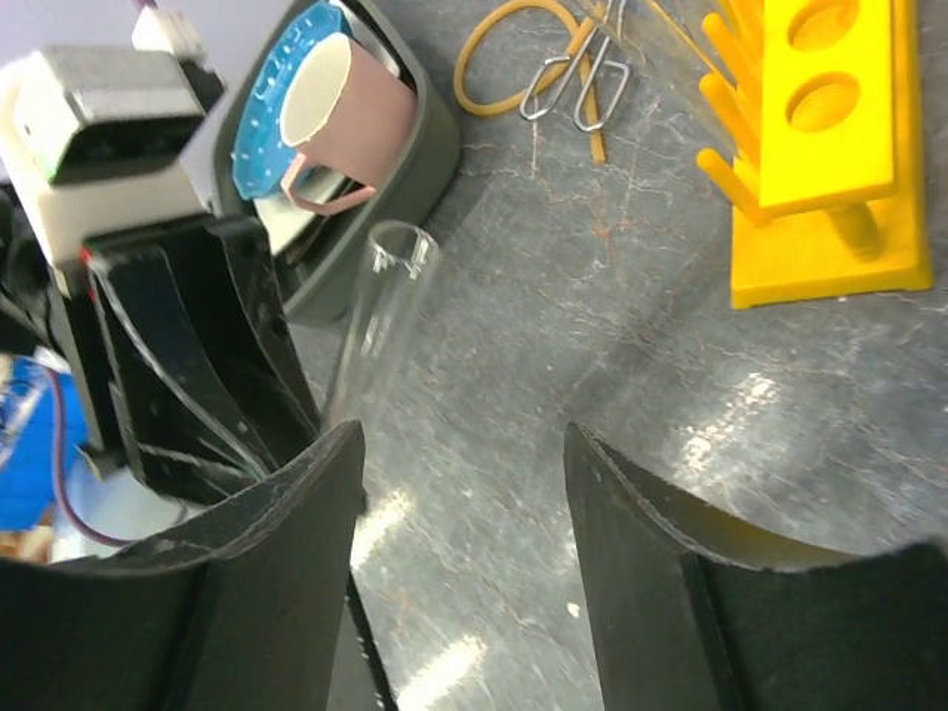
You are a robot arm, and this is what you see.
[request] hey, quick one: if someone slid the mug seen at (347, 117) over to the yellow holed rack seen at (821, 107), would it be getting closer to the camera or farther from it?
[reply] Closer
[request] Would a person carrying the mug over to the yellow holed rack seen at (821, 107) have to move it toward the right or the left side of the photo?
[reply] Right
